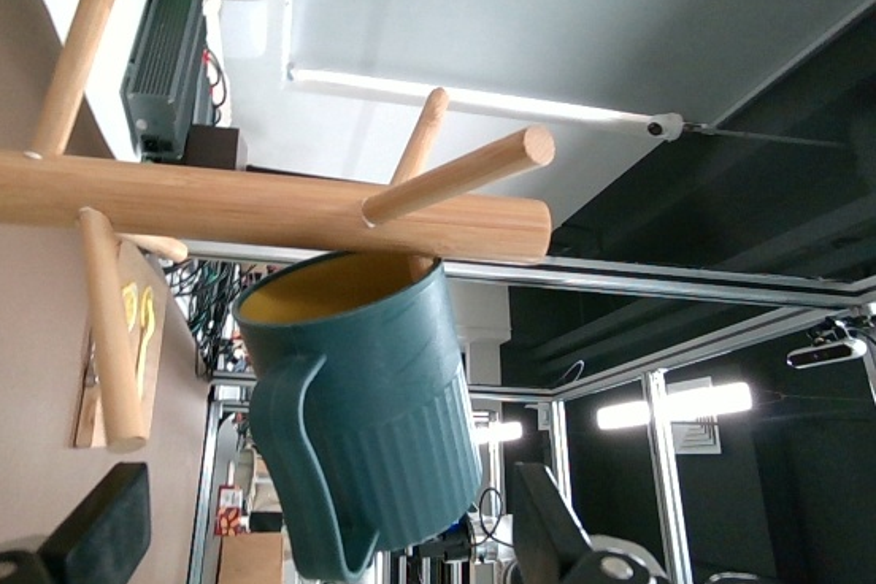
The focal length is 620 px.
In the left-right direction, how far is the cup seen at x=376, y=394 from the fingers? Measure in inches.
0.5 in right

If the gripper moves 3.7 in in the direction it points, is it still short of the cup seen at x=376, y=394, or not?
(a) No
(b) Yes
a

